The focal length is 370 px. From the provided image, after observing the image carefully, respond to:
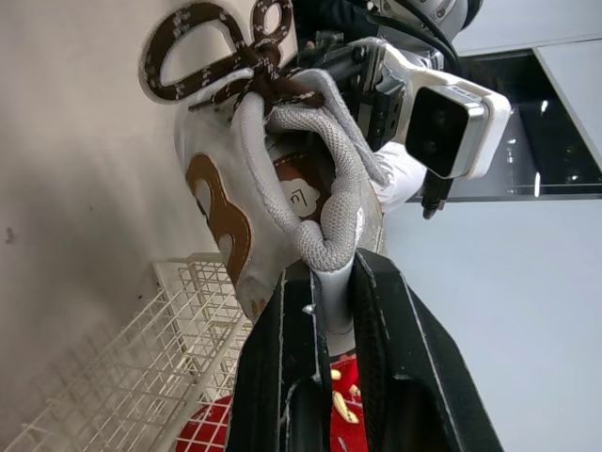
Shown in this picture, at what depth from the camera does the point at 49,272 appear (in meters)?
0.206

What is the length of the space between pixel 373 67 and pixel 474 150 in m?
0.069

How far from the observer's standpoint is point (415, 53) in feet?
0.837

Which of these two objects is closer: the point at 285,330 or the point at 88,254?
the point at 285,330

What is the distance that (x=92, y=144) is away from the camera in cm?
23.2

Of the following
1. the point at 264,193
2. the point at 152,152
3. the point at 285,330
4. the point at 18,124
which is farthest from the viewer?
the point at 152,152

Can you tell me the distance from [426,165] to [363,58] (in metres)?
0.069

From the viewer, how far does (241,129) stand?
0.112 meters

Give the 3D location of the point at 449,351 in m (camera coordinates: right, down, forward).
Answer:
(0.026, 0.021, 0.064)

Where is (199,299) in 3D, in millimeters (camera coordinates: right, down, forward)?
(-78, 55, 287)

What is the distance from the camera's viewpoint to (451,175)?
0.200 metres

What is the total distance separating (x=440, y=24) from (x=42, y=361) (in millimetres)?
335

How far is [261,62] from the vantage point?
0.125 meters

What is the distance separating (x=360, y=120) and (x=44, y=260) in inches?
7.65

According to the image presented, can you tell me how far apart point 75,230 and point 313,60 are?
0.558ft

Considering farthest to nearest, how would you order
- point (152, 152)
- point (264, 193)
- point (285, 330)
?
point (152, 152)
point (264, 193)
point (285, 330)

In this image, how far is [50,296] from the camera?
8.14 inches

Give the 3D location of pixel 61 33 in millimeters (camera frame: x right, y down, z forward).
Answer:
(-138, -114, 211)

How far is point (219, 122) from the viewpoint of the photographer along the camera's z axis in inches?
5.02

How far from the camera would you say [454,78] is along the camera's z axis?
205 mm

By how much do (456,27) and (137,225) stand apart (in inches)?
10.95

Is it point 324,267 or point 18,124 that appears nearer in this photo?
point 324,267
